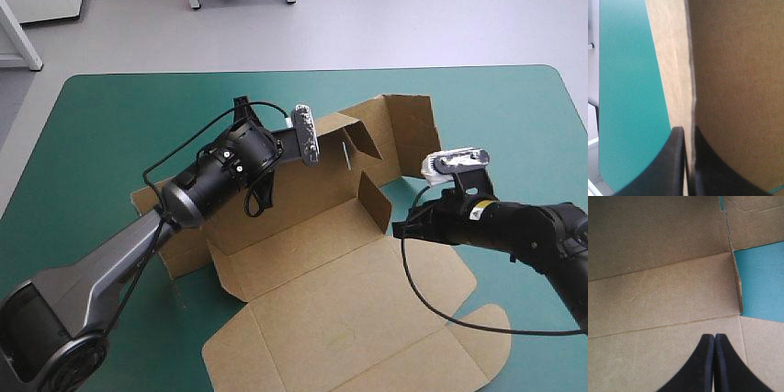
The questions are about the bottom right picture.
How far should you strafe to line up with the flat board near x=650, y=298? No need to be exact. Left: 10 cm.
In the approach direction, what's the distance between the fingertips and the flat board near x=650, y=298? No need to be exact. Around 21 cm.
